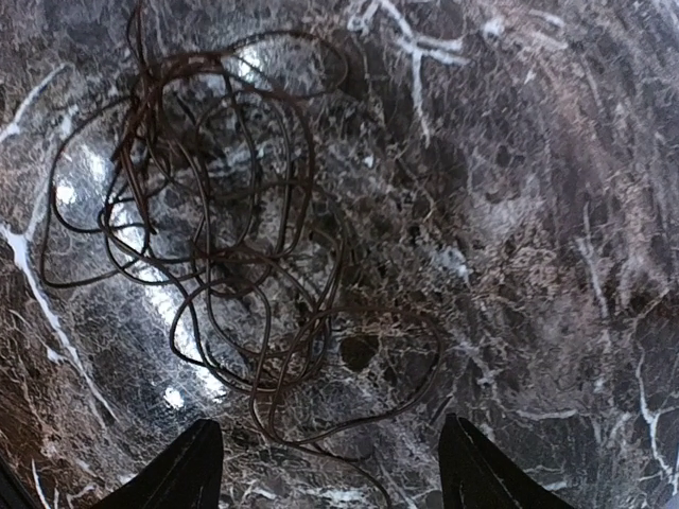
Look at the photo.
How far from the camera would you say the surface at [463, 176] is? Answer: 14.7cm
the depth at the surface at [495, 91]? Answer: 14.6cm
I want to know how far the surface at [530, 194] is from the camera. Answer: 14.8cm
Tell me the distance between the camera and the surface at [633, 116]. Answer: 14.8cm
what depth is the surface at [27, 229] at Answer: 14.1cm
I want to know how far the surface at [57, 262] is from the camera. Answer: 14.2cm
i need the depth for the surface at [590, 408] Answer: 15.5cm
